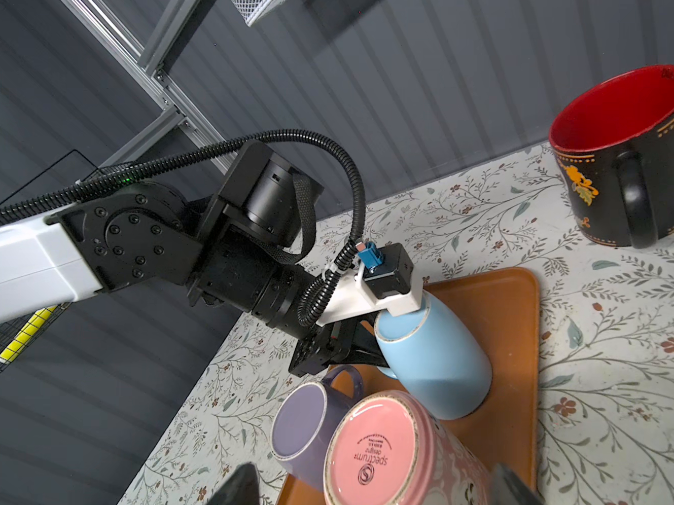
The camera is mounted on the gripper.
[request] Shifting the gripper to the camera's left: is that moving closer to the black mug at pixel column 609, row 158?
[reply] no
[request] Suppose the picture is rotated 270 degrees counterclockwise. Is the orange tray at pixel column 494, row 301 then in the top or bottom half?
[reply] bottom
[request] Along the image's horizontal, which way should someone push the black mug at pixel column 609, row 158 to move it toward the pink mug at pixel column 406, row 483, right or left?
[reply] left
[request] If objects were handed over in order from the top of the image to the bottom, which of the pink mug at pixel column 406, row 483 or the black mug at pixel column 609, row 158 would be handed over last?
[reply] the pink mug
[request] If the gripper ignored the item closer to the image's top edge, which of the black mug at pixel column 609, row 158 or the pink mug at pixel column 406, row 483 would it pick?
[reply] the pink mug
